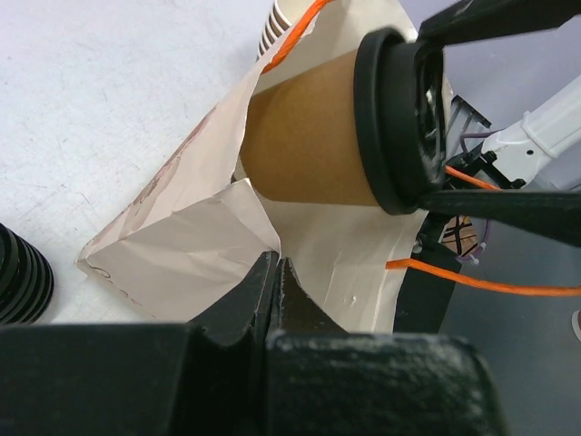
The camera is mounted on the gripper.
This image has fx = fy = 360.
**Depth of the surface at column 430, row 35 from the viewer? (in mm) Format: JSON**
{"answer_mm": 140}

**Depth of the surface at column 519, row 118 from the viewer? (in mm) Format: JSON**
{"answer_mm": 690}

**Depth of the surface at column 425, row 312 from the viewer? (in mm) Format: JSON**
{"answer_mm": 484}

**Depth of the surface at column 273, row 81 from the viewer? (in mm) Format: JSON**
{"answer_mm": 178}

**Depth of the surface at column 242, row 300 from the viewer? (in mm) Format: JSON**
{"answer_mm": 94}

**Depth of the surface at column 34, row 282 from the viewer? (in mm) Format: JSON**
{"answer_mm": 289}

